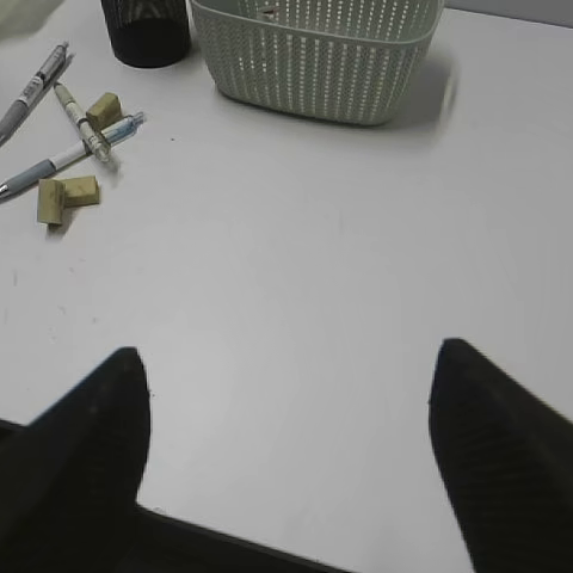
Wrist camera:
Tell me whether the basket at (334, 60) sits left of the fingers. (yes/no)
no
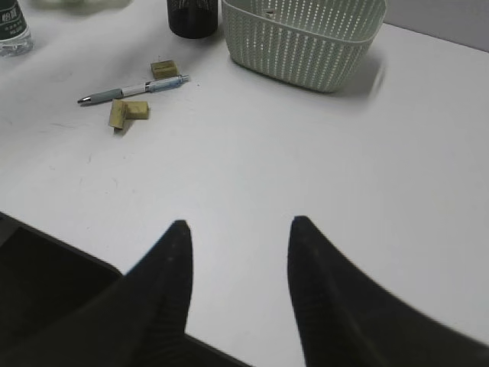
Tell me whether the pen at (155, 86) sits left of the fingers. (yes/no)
yes
